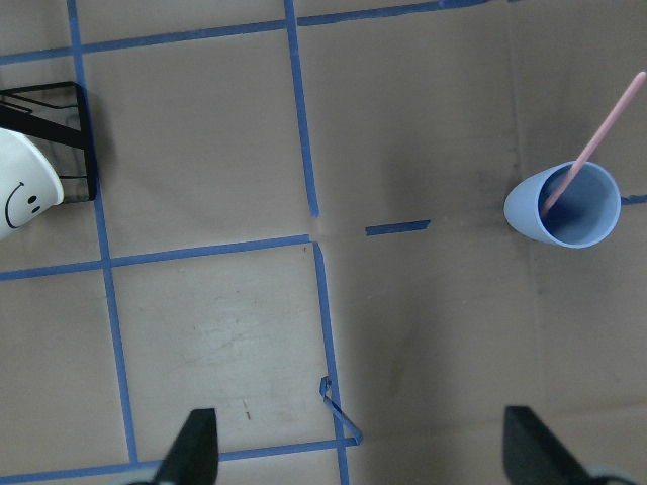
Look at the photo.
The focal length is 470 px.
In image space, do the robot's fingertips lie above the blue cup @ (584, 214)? No.
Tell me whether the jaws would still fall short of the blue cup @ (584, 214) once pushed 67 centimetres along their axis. no
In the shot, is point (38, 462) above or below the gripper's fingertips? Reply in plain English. In the shot, point (38, 462) is below the gripper's fingertips.
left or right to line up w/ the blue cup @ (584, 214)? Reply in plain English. right
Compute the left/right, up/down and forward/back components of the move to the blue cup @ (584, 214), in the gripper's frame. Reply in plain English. Go 24.3 centimetres right, 5.5 centimetres up and 30.7 centimetres forward.
